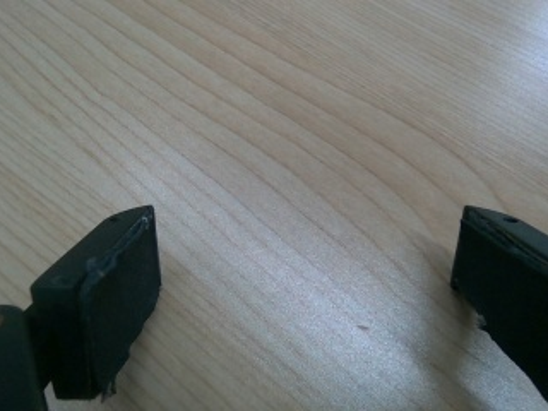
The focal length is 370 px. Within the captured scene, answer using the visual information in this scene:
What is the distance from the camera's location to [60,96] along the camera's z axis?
136 millimetres

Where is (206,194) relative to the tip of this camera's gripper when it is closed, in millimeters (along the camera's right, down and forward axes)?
(-30, -10, 4)

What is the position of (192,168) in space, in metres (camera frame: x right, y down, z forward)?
(-0.026, -0.012, 0.121)

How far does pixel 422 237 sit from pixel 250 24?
110 millimetres

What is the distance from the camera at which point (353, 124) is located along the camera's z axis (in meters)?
0.130

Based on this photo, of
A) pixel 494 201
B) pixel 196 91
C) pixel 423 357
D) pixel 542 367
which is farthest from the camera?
pixel 196 91

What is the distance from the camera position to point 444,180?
0.118 m

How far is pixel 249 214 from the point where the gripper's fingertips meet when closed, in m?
0.017

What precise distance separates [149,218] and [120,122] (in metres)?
0.064

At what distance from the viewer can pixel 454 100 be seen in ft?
0.441

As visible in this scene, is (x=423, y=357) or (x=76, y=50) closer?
(x=423, y=357)

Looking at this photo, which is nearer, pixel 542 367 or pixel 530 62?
pixel 542 367

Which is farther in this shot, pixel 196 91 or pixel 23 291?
pixel 196 91

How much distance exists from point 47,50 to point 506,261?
17.2 centimetres

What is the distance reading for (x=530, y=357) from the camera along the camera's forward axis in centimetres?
6.5

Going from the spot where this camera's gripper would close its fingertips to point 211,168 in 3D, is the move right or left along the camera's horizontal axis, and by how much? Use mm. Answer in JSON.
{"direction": "left", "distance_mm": 29}

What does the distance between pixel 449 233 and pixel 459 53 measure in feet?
0.263

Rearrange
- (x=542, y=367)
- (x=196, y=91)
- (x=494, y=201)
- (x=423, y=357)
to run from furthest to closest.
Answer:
(x=196, y=91), (x=494, y=201), (x=423, y=357), (x=542, y=367)

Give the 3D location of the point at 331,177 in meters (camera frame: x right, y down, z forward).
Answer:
(0.018, -0.009, 0.119)

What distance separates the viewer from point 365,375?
0.302ft

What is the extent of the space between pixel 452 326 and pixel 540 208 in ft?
0.162

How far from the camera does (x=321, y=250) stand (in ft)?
0.353

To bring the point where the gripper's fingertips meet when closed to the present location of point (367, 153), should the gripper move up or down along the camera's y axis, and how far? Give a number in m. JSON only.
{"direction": "up", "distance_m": 0.024}

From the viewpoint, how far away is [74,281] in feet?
0.190

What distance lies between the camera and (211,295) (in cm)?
10.2

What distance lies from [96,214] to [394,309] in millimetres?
91

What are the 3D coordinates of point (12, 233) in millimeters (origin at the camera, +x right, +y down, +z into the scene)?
(-78, 8, 110)
